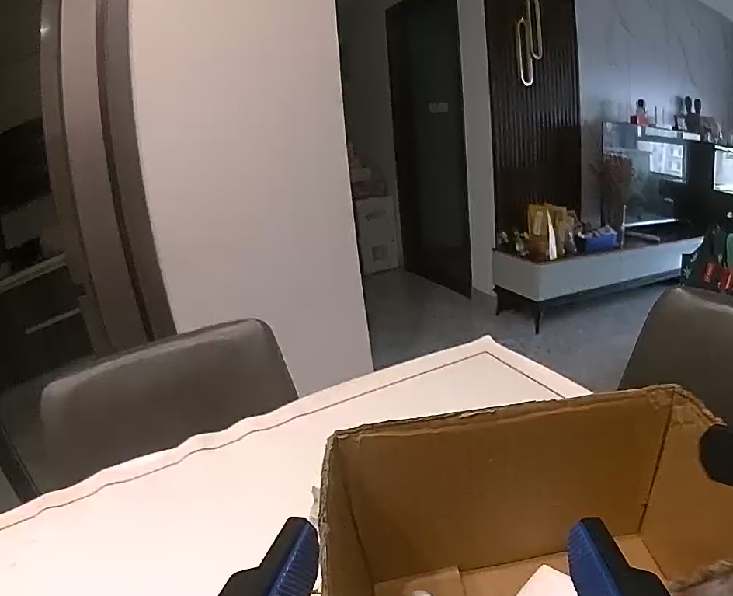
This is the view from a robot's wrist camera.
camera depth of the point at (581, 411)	26.4 cm
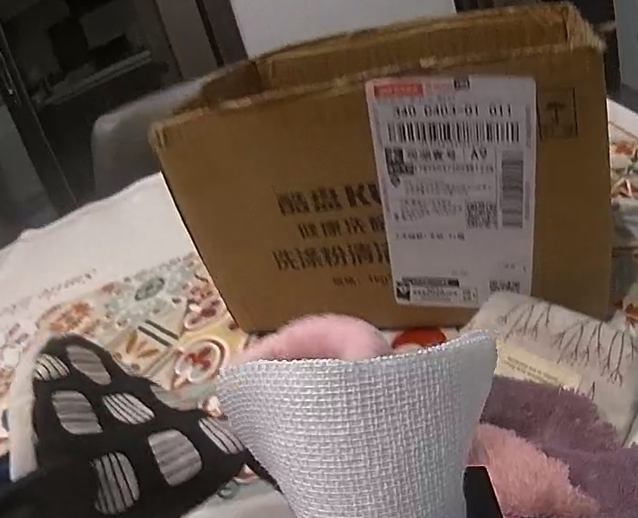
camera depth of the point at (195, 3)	143.1 cm
